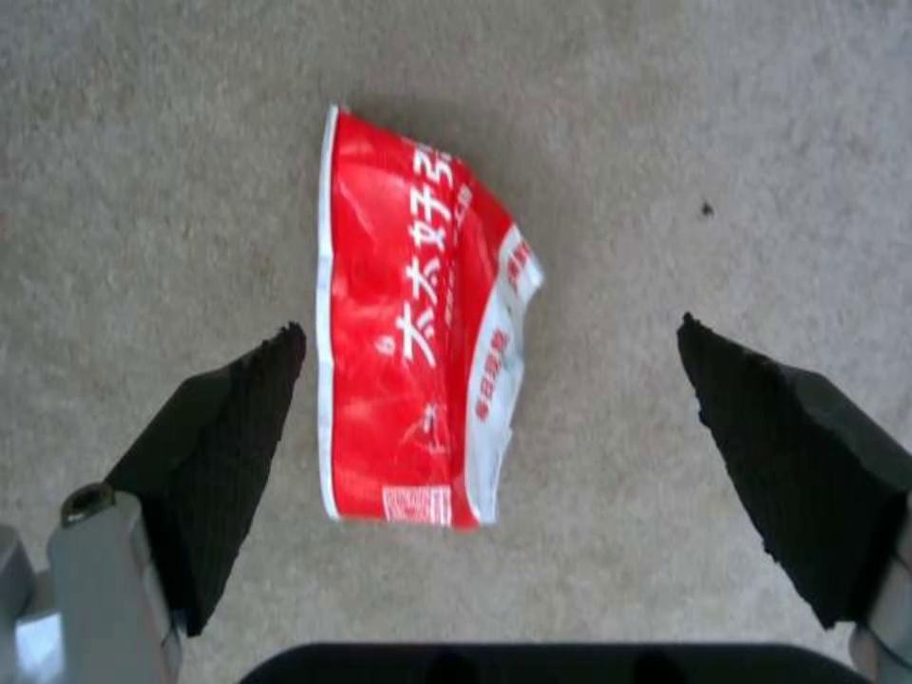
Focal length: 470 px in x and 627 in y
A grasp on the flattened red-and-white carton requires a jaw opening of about 9.7cm.
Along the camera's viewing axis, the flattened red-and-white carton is 22.5cm out.
